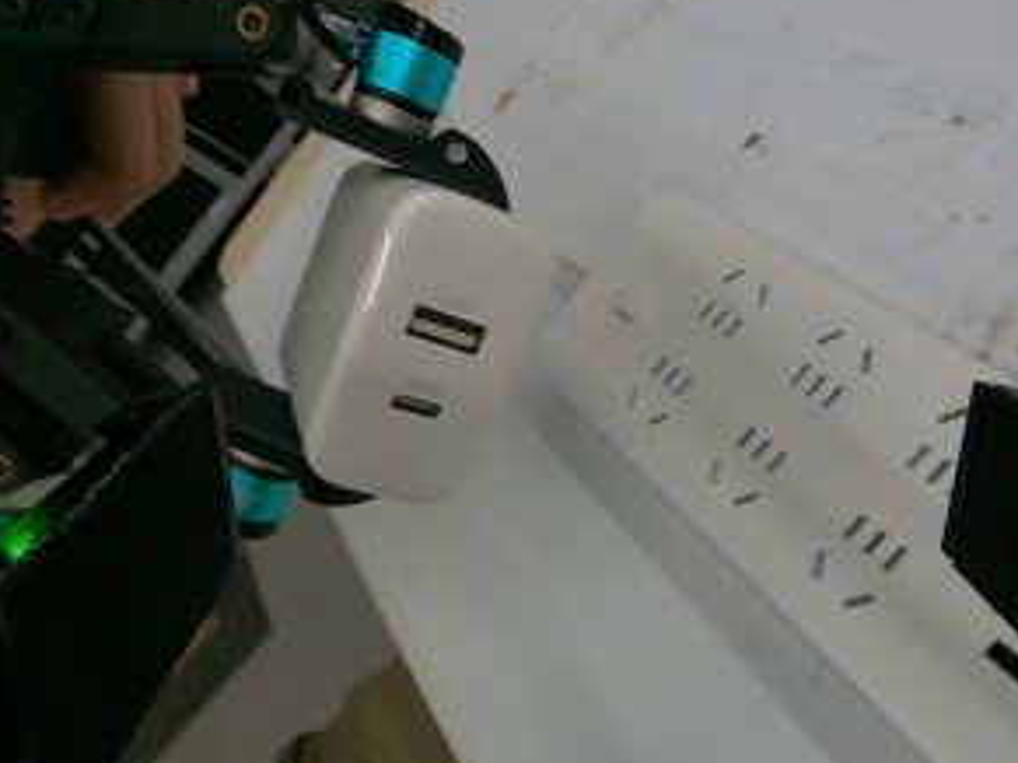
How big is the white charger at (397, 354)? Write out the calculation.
Physical size ≈ 4.6 cm
Endpoints: (348, 484), (460, 193)
Size in pixels = √((460 - 348)² + (484 - 193)²) = 312 px
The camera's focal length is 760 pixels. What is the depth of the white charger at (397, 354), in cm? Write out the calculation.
Distance from the camera = focal length × physical size / size in pixels = 760 × 4.6 / 312 = 11.2 cm
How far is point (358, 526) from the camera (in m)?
0.368
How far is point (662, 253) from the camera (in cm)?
28.1
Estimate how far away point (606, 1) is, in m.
0.409
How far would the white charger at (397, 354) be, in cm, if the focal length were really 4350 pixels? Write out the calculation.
Distance from the camera = focal length × physical size / size in pixels = 4350 × 4.6 / 312 = 64.1 cm
